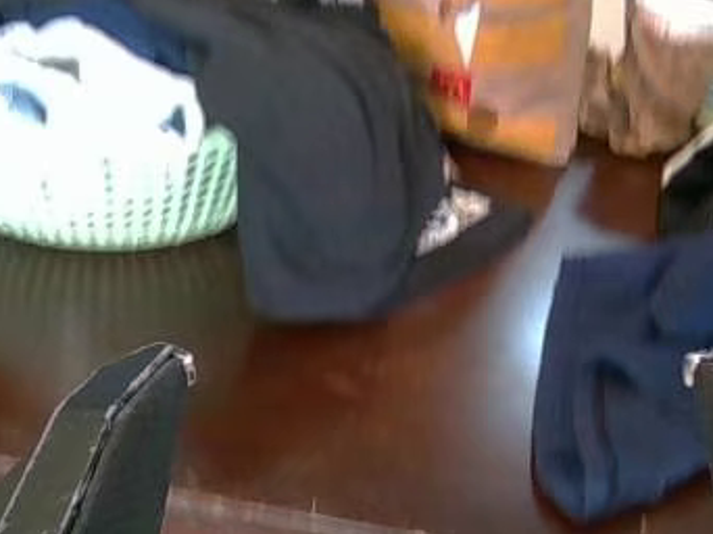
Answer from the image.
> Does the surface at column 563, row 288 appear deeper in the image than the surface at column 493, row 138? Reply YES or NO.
NO
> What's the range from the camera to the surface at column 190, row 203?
The camera is 17.5 inches from the surface at column 190, row 203.
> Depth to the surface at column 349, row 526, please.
About 12.7 inches from the camera.
